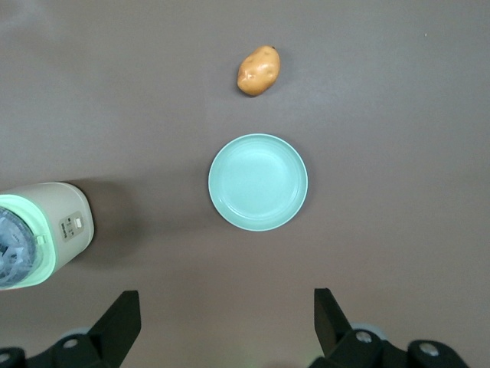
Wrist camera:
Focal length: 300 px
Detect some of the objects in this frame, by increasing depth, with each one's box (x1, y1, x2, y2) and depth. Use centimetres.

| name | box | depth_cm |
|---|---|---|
| white green blender | [0, 182, 94, 290] | 47.9 |
| yellow potato | [237, 45, 280, 96] | 52.5 |
| turquoise plate | [208, 133, 308, 232] | 60.6 |

